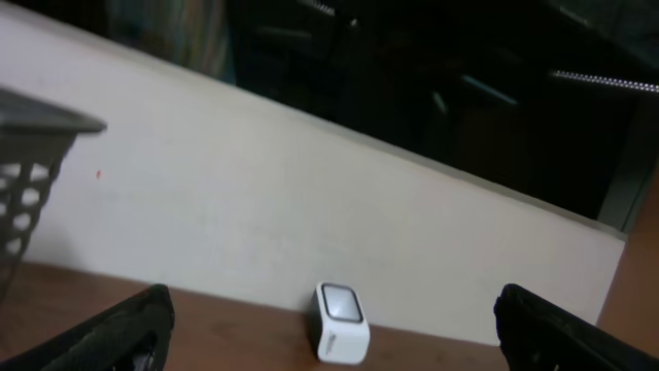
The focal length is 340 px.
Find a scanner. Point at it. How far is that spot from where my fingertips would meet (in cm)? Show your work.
Where the fingertips would meet: pixel (328, 304), depth ≈ 9.5 cm
Scanner: pixel (340, 317), depth ≈ 56.5 cm
Forward = object depth - fingertip depth = 56.5 - 9.5 = 47.0 cm
Right of the fingertips ≈ 1.5 cm
Down from the fingertips ≈ 18.9 cm
Total distance = sqrt(forward^2 + right^2 + down^2) = sqrt(47.0^2 + 1.5^2 + 18.9^2) = 50.7 cm
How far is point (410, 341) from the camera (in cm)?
70.7
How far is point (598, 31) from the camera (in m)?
0.838
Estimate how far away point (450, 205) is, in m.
0.731
